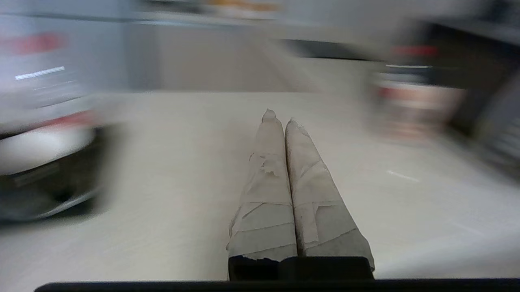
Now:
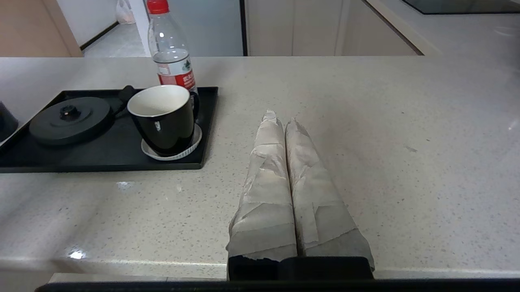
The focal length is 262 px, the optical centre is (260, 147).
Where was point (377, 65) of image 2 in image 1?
[273, 100]
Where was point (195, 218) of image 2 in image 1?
[97, 272]
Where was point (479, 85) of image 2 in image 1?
[349, 117]
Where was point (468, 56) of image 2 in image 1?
[341, 93]
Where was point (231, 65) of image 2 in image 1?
[131, 102]
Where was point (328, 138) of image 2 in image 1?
[233, 170]
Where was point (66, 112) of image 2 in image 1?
out of view
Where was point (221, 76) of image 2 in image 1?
[122, 112]
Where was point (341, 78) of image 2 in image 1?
[243, 113]
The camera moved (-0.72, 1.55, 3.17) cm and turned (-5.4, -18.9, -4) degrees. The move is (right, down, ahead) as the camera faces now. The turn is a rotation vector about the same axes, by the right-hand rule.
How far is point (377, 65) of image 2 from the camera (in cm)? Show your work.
Match in image 1: (273, 100)
Lens distortion: small
Without the rotation = (273, 100) rotated by (5.4, 18.9, 4) degrees = (371, 73)
Disparity in y = 73 - 65 = 8 px, too small to triangulate
Depth ~ 67.4 cm
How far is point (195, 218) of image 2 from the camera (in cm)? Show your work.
Match in image 1: (97, 272)
Lens distortion: small
Without the rotation = (97, 272) rotated by (5.4, 18.9, 4) degrees = (197, 222)
Disparity in y = 222 - 218 = 4 px, too small to triangulate
Depth ~ 35.2 cm
